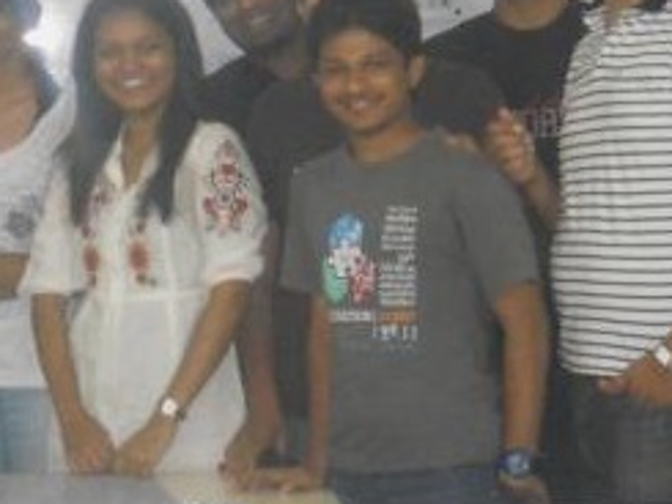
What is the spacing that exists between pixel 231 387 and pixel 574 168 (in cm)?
78

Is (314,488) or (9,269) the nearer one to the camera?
(314,488)

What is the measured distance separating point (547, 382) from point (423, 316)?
0.35 m

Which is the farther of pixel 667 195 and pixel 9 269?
pixel 9 269

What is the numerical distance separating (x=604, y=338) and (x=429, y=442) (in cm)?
34

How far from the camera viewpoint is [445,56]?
15.5 feet

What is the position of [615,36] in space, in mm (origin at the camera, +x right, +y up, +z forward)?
(450, 348, 4192)

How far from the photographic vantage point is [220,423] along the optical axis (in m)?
4.58

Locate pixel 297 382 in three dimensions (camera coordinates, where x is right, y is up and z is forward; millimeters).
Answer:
(-68, -231, 4554)

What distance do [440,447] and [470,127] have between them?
0.62 m

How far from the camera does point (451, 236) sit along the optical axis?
4.20 m

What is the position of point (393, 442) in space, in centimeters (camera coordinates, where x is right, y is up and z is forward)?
(9, -31, 415)

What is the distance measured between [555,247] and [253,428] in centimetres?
66

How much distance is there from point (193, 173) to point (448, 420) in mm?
704

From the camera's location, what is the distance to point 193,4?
5116mm

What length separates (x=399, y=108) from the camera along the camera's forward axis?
4.24 meters

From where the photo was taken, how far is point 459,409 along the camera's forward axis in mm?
4156

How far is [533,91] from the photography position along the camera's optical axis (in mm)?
4623

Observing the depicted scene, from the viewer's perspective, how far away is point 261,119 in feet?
15.3

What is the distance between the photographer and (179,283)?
4.54 metres
